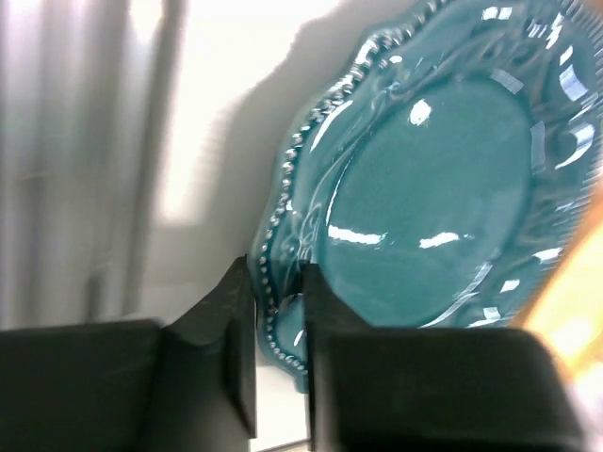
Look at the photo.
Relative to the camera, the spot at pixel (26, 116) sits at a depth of 0.098 m.
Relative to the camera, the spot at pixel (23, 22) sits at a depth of 0.091 m.
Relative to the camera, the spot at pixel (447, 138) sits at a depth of 0.157 m.
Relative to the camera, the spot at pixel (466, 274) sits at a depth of 0.195 m.
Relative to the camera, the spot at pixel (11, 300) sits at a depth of 0.116 m.
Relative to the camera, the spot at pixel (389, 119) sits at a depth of 0.141 m.
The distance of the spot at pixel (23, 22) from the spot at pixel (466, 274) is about 0.202 m.
